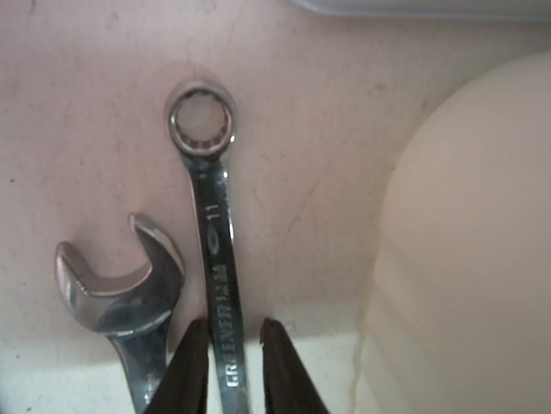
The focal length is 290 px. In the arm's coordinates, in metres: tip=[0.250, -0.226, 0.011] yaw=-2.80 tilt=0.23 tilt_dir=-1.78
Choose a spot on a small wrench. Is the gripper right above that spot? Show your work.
Small wrench: at (219, 250)
Where the gripper would land: (233, 337)
Gap right in the picture ≈ -0.005 m
Gap up in the picture ≈ 0.031 m
Picture right, in the arm's axes = (cos(yaw), sin(yaw)) = (cos(-2.80), sin(-2.80)) = (-0.942, -0.335)
Picture up, in the arm's axes = (-sin(yaw), cos(yaw)) = (0.335, -0.942)
Move = gap right * picture right + gap up * picture up = -0.005 * (-0.942, -0.335) + 0.031 * (0.335, -0.942) = (0.015, -0.028) m
New position = tip + move = (0.250, -0.226) + (0.015, -0.028) = (0.265, -0.254) m
Length of the move = sqrt(0.015^2 + (-0.028)^2) = 0.032 m
Lined up (within 0.02 m)? 0.032 >= 0.02, so no
